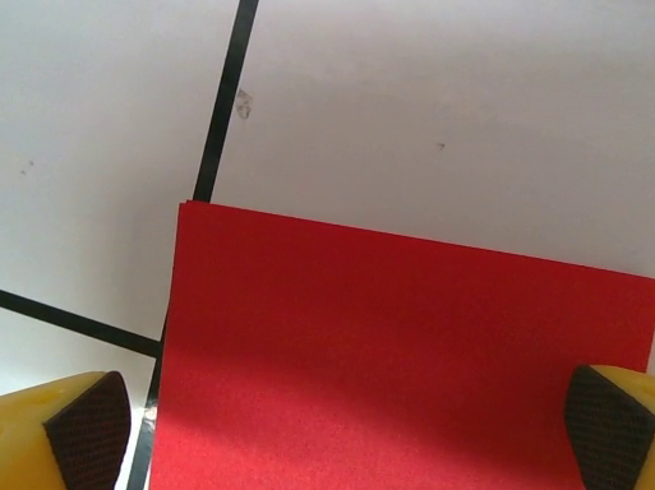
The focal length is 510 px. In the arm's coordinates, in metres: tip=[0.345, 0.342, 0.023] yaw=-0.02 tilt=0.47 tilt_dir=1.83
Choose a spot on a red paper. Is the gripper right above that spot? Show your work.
Red paper: at (351, 369)
Going straight down, the gripper lands at: (353, 376)
Gap right in the picture ≈ -0.001 m
Gap up in the picture ≈ 0.001 m
Picture right, in the arm's axes = (cos(yaw), sin(yaw)) = (cos(-0.02), sin(-0.02)) = (1.000, -0.020)
Picture up, in the arm's axes = (-sin(yaw), cos(yaw)) = (0.020, 1.000)
Move = gap right × picture right + gap up × picture up = -0.001 × (1.000, -0.020) + 0.001 × (0.020, 1.000) = (-0.001, 0.001) m
Target = tip + move = (0.345, 0.342) + (-0.001, 0.001) = (0.344, 0.343) m
Length of the move = √((-0.001)² + 0.001²) = 0.001 m
Lined up (within 0.02 m)? 0.001 < 0.02, so yes
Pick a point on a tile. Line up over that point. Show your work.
Tile: at (461, 88)
Going straight down, the gripper lands at: (353, 376)
Gap right in the picture ≈ 0.022 m
Gap up in the picture ≈ 0.057 m
Picture right, in the arm's axes = (cos(yaw), sin(yaw)) = (cos(-0.02), sin(-0.02)) = (1.000, -0.020)
Picture up, in the arm's axes = (-sin(yaw), cos(yaw)) = (0.020, 1.000)
Move = gap right × picture right + gap up × picture up = 0.022 × (1.000, -0.020) + 0.057 × (0.020, 1.000) = (0.023, 0.057) m
Target = tip + move = (0.345, 0.342) + (0.023, 0.057) = (0.368, 0.399) m
Length of the move = √(0.023² + 0.057²) = 0.061 m
Lined up to begin with (within 0.02 m)? 0.061 ≥ 0.02, so no
